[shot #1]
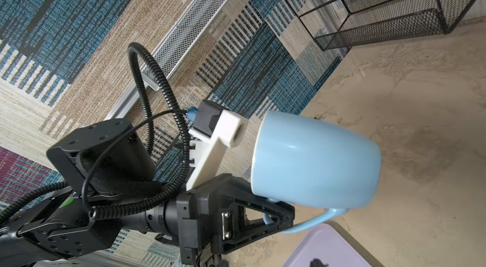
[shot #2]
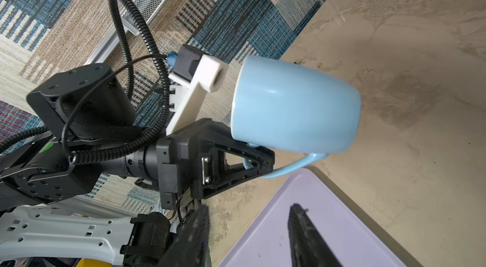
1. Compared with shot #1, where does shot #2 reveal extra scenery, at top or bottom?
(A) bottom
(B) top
(A) bottom
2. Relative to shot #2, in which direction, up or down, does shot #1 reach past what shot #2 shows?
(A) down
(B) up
(B) up
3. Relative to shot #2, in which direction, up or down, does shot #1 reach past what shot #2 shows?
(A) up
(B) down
(A) up
